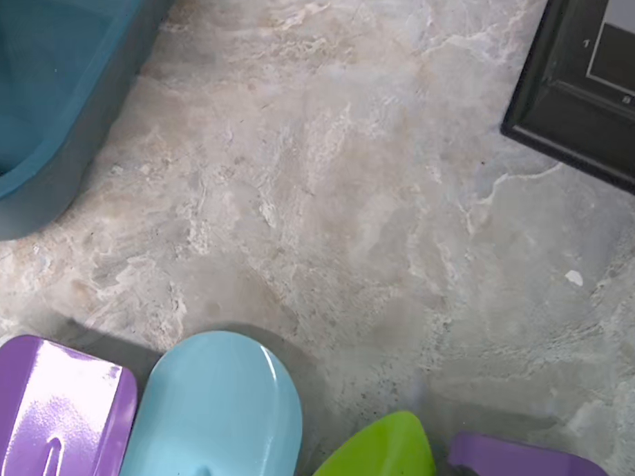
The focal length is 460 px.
**Question:** which is deeper point x=101, y=472 or point x=408, y=75
**Answer:** point x=408, y=75

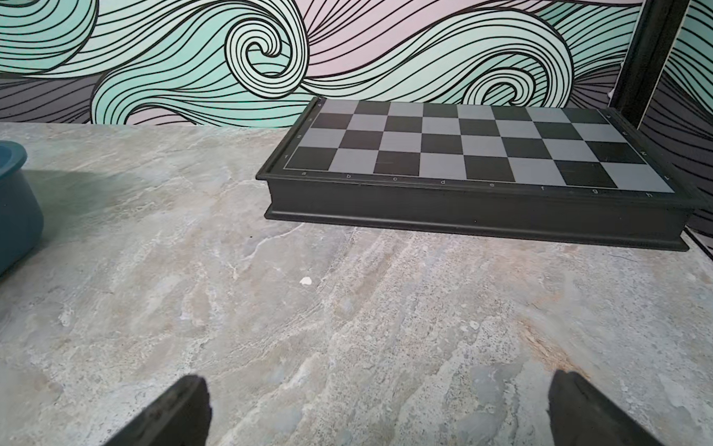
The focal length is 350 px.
**Question:** which is deeper point x=449, y=99 or point x=587, y=386
**Answer:** point x=449, y=99

